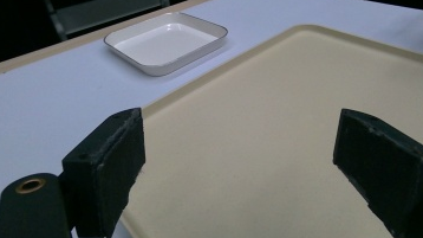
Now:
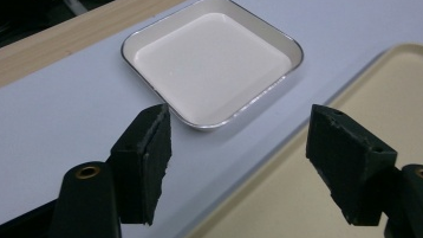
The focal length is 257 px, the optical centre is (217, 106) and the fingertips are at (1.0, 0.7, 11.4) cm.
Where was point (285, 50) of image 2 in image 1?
[216, 34]
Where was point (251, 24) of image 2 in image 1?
[195, 24]
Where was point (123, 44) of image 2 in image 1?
[105, 37]
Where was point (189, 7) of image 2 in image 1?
[153, 19]
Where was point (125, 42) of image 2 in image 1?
[107, 36]
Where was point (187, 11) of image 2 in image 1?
[152, 21]
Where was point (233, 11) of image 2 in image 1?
[184, 19]
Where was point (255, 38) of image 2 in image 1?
[198, 32]
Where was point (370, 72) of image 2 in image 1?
[273, 39]
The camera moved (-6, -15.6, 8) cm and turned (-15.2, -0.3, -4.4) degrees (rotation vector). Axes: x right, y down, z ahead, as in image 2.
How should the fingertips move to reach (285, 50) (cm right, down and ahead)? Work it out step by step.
Match in image 1: (216, 34)
Lens distortion: small
Corrected for the turn = (216, 34) rotated by (15.2, 0.3, 4.4) degrees = (226, -47)
Shift in y = -47 - 50 = -97 px
Pixels from centre = -47 - 106 = -153 px
Depth = (focal length * move down - pixels from centre * move ahead) / shift = (257 * (-15.6) - (-153) * 8) / (-97) = (-4009.2 - (-1224)) / (-97) = -2785.2 / (-97) = 28.7 cm
Right of the camera = (x - centre x) * depth / focal length = (285 - 217) * 28.7 / 257 = 7.6 cm
Down from the camera = (y - centre y) * depth / focal length = (50 - 106) * 28.7 / 257 = -6.3 cm
From the fingertips = (right, down, depth) - fingertips = (7.6, -6.3, 28.7) - (1.0, 0.7, 11.4) = (6.6, -7.0, 17.3) cm
Between the fingers? no
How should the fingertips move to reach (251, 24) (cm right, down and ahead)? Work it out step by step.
Match in image 1: (195, 24)
Lens distortion: small
Corrected for the turn = (195, 24) rotated by (15.2, 0.3, 4.4) degrees = (204, -62)
Shift in y = -62 - 24 = -86 px
Pixels from centre = -62 - 106 = -168 px
Depth = (focal length * move down - pixels from centre * move ahead) / shift = (257 * (-15.6) - (-168) * 8) / (-86) = (-4009.2 - (-1344)) / (-86) = -2665.2 / (-86) = 31.0 cm
Right of the camera = (x - centre x) * depth / focal length = (251 - 217) * 31.0 / 257 = 4.1 cm
Down from the camera = (y - centre y) * depth / focal length = (24 - 106) * 31.0 / 257 = -9.9 cm
From the fingertips = (right, down, depth) - fingertips = (4.1, -9.9, 31.0) - (1.0, 0.7, 11.4) = (3.1, -10.6, 19.6) cm
Between the fingers? no
